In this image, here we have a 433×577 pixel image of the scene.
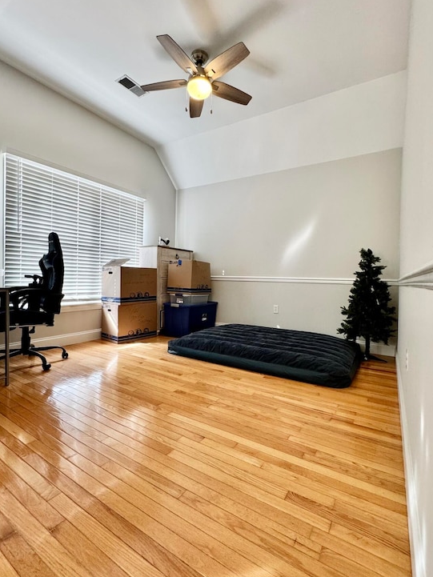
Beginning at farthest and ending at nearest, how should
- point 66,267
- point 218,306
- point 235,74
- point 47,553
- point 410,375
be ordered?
point 218,306, point 66,267, point 235,74, point 410,375, point 47,553

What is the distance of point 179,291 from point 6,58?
323 cm

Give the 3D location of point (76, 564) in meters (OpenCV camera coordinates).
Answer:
(-0.43, 0.84, 0.83)

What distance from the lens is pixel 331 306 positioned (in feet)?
11.5

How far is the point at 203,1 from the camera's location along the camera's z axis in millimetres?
2080

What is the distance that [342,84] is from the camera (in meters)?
2.85

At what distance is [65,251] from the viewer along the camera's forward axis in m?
3.48

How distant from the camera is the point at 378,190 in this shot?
3220 millimetres

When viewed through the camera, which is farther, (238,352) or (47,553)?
(238,352)

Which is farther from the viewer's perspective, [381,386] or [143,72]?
[143,72]

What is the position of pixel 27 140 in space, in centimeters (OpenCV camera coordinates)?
(-214, -168, 302)

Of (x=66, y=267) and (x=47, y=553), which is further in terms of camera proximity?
(x=66, y=267)

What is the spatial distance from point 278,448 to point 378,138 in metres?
3.54

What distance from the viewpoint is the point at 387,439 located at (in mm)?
1468

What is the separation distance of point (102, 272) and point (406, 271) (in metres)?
3.60

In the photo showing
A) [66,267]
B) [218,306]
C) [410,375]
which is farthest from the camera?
[218,306]

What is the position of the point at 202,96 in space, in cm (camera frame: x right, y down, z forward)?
(-13, -179, 244)

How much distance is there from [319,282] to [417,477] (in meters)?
2.90

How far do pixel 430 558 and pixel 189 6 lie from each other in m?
3.36

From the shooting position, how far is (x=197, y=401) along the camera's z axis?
74.8 inches

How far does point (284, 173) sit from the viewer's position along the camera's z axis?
3837 mm

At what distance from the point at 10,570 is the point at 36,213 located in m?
3.28

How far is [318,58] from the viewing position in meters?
2.53
